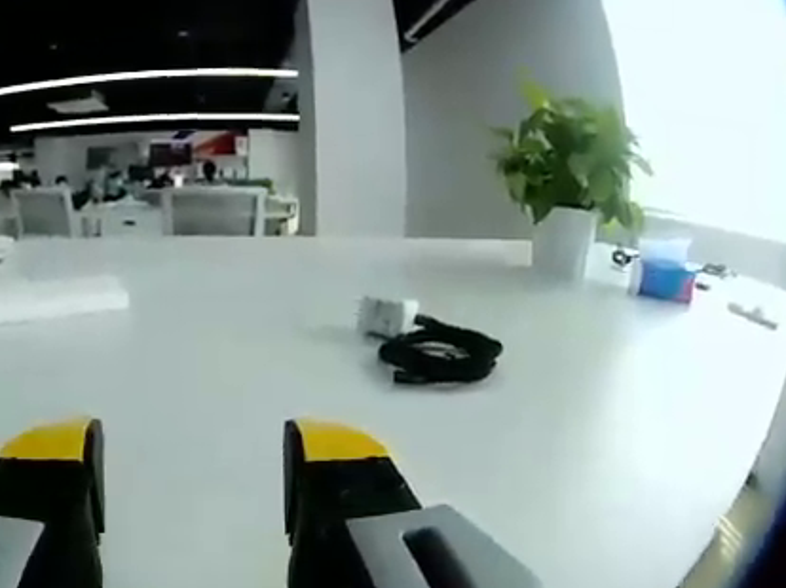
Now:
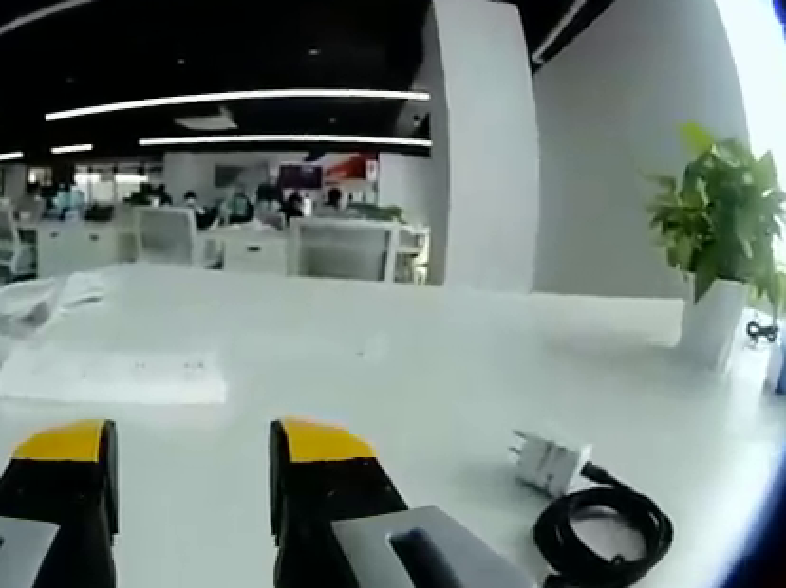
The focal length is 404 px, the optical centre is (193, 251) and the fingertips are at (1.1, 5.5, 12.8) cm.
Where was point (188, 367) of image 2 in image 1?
[97, 284]
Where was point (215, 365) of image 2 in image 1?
[118, 284]
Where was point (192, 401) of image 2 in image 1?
[103, 310]
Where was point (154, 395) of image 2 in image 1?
[72, 307]
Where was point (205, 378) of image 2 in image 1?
[110, 289]
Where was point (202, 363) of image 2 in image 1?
[107, 282]
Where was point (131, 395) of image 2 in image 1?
[56, 310]
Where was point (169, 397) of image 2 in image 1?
[82, 308]
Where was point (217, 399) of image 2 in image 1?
[119, 305]
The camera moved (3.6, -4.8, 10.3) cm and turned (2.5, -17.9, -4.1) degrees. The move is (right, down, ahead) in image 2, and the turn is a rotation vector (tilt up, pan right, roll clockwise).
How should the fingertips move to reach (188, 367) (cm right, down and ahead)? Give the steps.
Same point in image 1: (97, 284)
Lens distortion: small
With the camera's turn undone = (97, 284) rotated by (-2.5, 17.9, 4.1) degrees = (222, 299)
Parallax in y = 299 - 367 = -68 px
Pixels from centre = 299 - 251 = 48 px
Depth = (focal length × move down - pixels from centre × move ahead) / parallax = (404 × (-4.8) - 48 × 10.3) / (-68) = (-1939.2 - 494.4) / (-68) = -2433.6 / (-68) = 35.8 cm
Right of the camera ≈ -0.5 cm
Down from the camera ≈ 10.5 cm
From the fingertips = (right, down, depth) - fingertips = (-0.5, 10.5, 35.8) - (1.1, 5.5, 12.8) = (-1.6, 5.0, 23.0) cm
If I closed now, would that point be between the fingertips? no
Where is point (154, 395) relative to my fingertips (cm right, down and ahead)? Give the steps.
Same point in image 1: (72, 307)
Lens distortion: too large to triangulate
Depth by eye ≈ 33.2 cm
Right of the camera ≈ -3.4 cm
Down from the camera ≈ 12.4 cm
From the fingertips = (right, down, depth) - fingertips = (-3.4, 12.4, 33.2) - (1.1, 5.5, 12.8) = (-4.5, 6.9, 20.4) cm
If I closed now, would that point be between the fingertips? no
